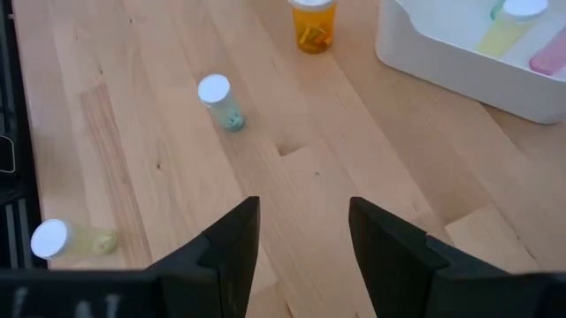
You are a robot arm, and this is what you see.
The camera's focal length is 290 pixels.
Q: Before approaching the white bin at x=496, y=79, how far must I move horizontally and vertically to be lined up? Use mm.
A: right by 165, up by 35
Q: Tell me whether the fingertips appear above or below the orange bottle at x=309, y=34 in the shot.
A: below
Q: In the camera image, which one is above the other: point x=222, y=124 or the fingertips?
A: point x=222, y=124
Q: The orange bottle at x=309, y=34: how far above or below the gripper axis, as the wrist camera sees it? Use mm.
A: up by 72
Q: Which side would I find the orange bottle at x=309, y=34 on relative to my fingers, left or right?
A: right
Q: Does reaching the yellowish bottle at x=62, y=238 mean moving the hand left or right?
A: left
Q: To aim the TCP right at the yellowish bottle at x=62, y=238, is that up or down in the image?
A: down
